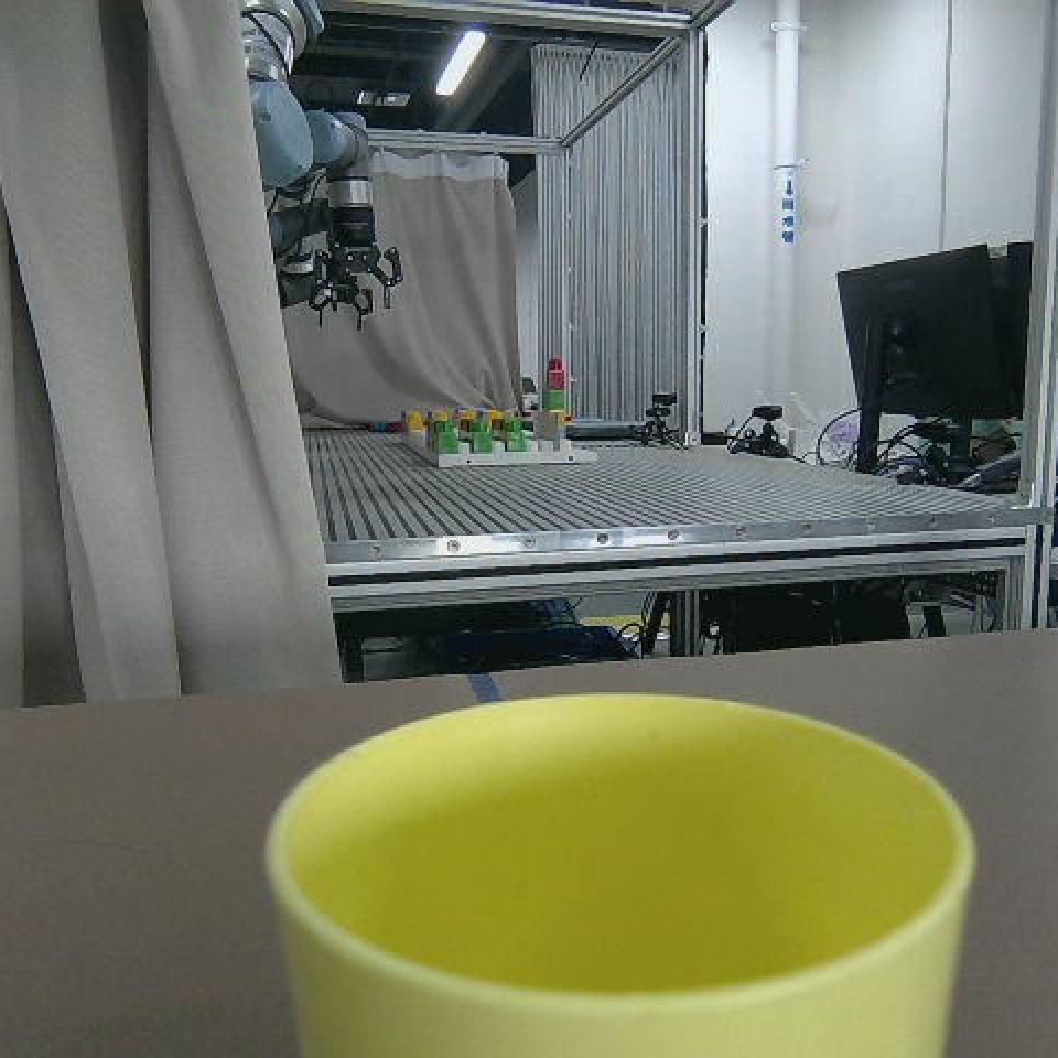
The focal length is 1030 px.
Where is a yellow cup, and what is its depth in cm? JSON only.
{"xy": [587, 876], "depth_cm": 15.6}
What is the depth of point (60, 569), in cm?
90.1
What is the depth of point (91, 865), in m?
0.288
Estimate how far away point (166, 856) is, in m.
0.292
